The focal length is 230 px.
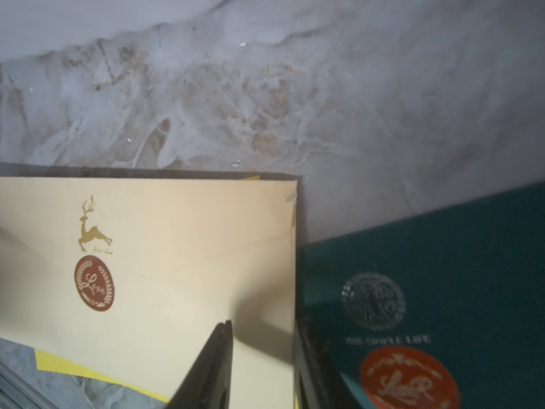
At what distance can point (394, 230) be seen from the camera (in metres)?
0.077

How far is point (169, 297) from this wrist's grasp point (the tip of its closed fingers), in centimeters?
4.9

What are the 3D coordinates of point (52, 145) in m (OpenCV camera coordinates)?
(-0.129, -0.032, 0.128)

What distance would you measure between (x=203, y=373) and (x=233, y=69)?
94mm

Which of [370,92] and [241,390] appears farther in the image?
[241,390]

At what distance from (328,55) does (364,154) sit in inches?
1.23

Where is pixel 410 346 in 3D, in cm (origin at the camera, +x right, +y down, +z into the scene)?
(4.8, 4.6, 8.3)

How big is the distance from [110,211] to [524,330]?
163mm

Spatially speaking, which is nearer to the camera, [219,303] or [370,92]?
[370,92]

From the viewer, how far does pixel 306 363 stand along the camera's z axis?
0.075 m

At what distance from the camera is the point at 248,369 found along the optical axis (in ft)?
0.338

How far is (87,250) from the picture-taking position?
0.123 m

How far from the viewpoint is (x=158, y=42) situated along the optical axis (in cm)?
9.1

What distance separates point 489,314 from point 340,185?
0.057 m

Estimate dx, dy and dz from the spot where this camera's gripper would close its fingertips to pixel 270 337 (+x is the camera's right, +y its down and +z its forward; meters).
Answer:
(0.003, 0.002, 0.000)

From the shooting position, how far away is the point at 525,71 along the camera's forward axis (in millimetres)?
60

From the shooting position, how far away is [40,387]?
215 mm

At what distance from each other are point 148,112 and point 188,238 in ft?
0.183

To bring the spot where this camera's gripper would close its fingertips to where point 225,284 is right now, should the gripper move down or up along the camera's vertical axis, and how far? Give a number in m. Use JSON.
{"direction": "up", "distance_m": 0.018}

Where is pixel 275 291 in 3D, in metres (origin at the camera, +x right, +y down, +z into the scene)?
(0.001, 0.032, 0.091)

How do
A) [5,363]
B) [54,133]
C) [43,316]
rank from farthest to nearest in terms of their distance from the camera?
[5,363] > [43,316] > [54,133]

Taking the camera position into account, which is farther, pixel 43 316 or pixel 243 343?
pixel 43 316

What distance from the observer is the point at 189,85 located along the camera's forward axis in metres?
0.091

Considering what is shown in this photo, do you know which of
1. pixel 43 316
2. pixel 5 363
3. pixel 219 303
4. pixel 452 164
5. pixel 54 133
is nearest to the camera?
pixel 452 164

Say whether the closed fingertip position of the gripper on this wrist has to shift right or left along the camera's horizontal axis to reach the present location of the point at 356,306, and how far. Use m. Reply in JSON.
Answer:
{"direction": "right", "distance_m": 0.034}

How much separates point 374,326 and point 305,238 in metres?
0.038

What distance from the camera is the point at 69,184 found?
0.119 m
